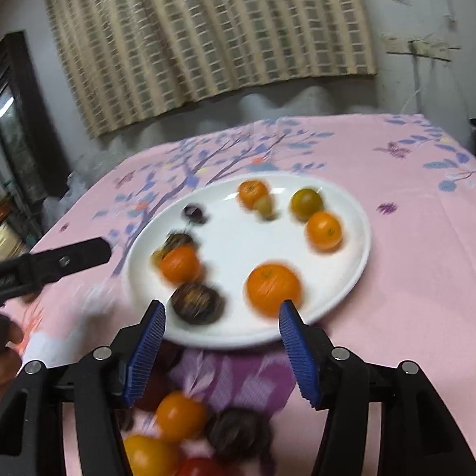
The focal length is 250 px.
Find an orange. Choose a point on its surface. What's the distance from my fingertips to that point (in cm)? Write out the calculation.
Where the fingertips would meet: at (224, 311), depth ~ 12.9 cm
Orange: at (272, 283), depth ~ 17.7 cm
Ahead = object depth - fingertip depth = 17.7 - 12.9 = 4.8 cm
Right of the fingertips ~ 3.5 cm
Down from the fingertips ~ -0.7 cm
Straight-line distance = sqrt(ahead**2 + right**2 + down**2) = sqrt(4.8**2 + 3.5**2 + (-0.7)**2) = 6.0 cm
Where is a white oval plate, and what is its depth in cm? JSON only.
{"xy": [236, 241], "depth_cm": 28.7}
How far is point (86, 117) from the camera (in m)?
1.094
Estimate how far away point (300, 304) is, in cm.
19.5
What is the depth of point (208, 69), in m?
0.786
